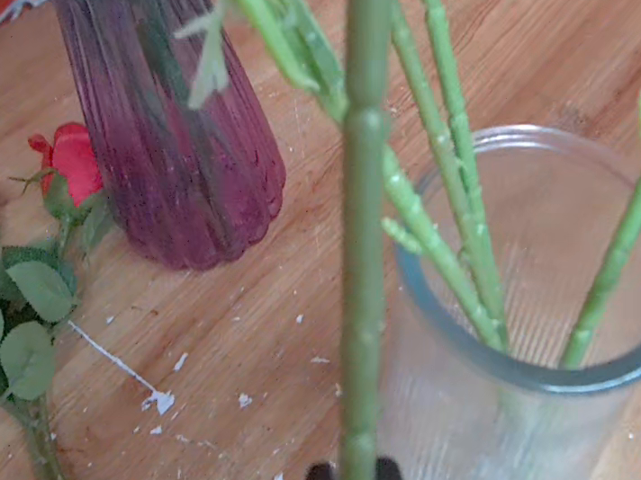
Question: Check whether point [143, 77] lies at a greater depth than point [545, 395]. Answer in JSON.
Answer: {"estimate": true}

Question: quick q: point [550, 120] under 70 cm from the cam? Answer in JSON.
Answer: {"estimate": true}

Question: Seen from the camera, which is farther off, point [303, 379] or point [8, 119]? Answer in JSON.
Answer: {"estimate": "point [8, 119]"}

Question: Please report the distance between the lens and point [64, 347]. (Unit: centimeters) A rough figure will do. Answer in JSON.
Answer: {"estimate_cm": 37}

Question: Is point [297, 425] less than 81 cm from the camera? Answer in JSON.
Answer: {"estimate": true}

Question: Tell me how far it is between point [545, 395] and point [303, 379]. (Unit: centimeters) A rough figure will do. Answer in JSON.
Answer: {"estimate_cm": 22}

